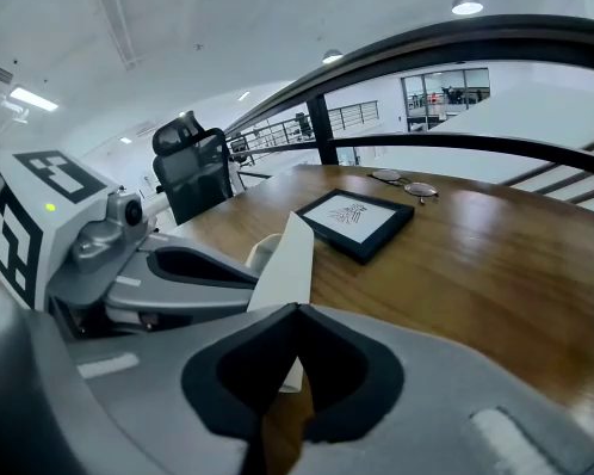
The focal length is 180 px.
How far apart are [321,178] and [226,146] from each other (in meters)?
0.680

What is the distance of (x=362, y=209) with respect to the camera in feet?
0.822

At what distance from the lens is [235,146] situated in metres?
4.301

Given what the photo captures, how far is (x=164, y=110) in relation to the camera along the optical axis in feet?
9.068

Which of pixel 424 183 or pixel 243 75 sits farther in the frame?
pixel 243 75

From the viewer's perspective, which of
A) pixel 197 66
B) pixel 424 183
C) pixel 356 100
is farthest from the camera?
pixel 356 100

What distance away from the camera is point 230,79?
2.948m

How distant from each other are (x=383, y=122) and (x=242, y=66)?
4.660m

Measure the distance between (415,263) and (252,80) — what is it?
4861 mm

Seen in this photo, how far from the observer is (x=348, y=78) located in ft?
1.137

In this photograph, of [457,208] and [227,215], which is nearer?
[457,208]

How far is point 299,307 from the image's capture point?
4.05 inches

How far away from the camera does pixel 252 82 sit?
3.273m

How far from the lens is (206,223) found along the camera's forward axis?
41.7cm

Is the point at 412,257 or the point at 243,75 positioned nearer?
the point at 412,257

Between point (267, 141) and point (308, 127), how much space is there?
1379 mm

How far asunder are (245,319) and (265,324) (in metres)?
0.011

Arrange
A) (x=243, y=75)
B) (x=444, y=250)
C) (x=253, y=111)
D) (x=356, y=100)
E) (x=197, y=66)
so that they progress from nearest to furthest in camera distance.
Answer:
(x=444, y=250) → (x=253, y=111) → (x=197, y=66) → (x=243, y=75) → (x=356, y=100)

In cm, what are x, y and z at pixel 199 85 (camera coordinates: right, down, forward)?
(-205.2, -308.8, 272.5)

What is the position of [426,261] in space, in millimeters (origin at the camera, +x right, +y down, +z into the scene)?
(128, 27, 158)

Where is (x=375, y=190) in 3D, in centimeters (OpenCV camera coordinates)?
(13.9, -8.2, 29.8)

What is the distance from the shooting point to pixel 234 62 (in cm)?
262.9

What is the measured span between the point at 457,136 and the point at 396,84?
6.562 meters
